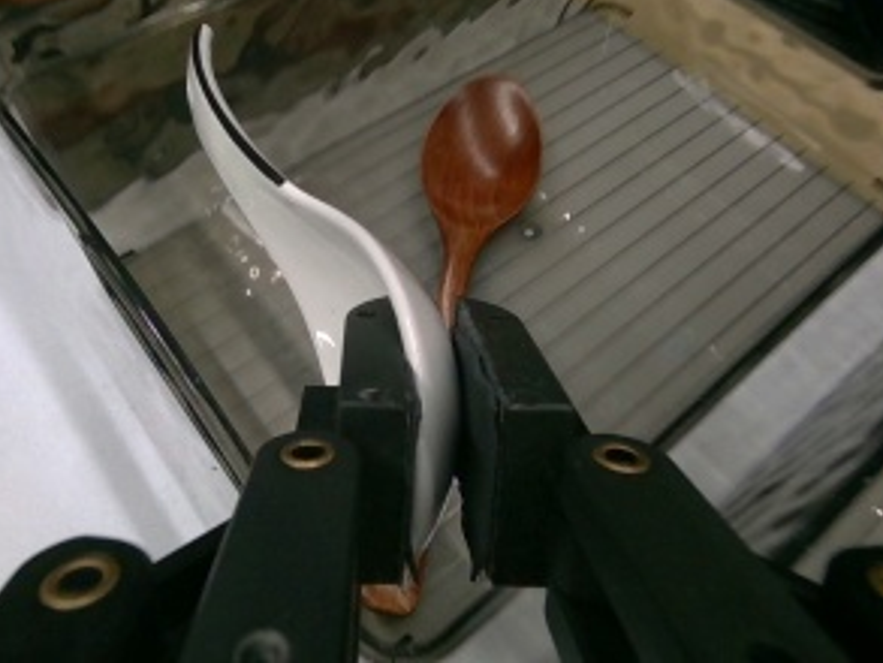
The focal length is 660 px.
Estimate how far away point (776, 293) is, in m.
0.219
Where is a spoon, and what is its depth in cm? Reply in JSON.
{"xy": [483, 143], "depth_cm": 21.8}
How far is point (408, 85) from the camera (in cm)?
25.8
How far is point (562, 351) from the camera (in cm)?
20.6
